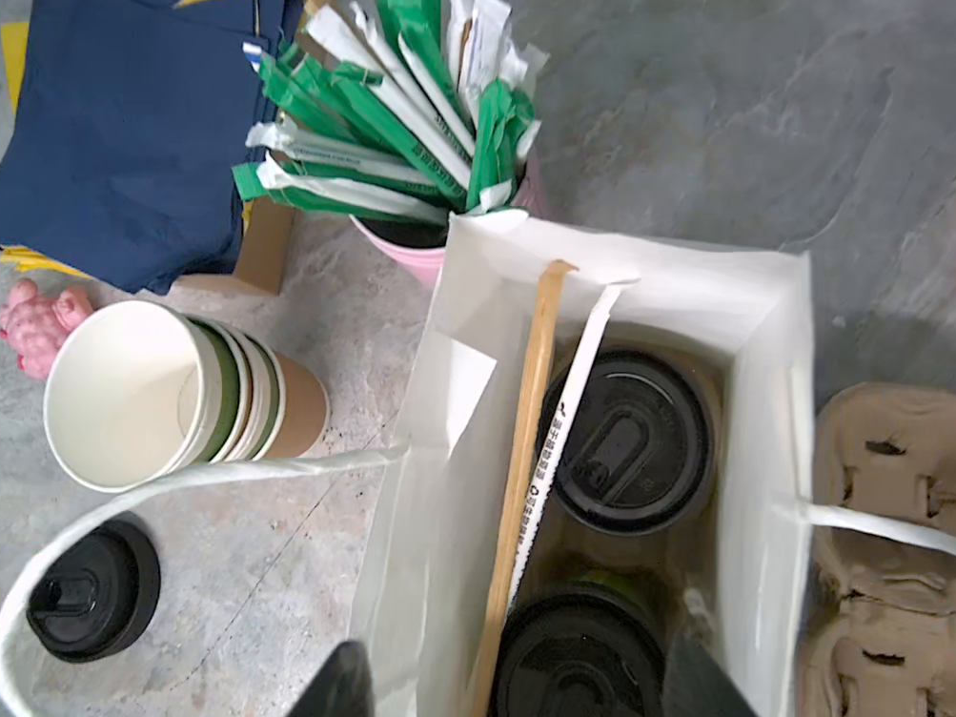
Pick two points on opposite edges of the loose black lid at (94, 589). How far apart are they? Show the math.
Actual size ≈ 7.8 cm
Edge pixels: (62, 554), (138, 636)
Size in the image = √((138 - 62)² + (636 - 554)²) = 112 px
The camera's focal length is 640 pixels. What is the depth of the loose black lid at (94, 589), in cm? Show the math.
Depth = focal length × actual size / size in the image = 640 × 7.8 / 112 = 44.6 cm
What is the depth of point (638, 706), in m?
0.27
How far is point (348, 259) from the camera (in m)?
0.50
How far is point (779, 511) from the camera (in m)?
0.19
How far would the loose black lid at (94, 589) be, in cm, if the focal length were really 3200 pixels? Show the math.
Depth = focal length × actual size / size in the image = 3200 × 7.8 / 112 = 222.9 cm
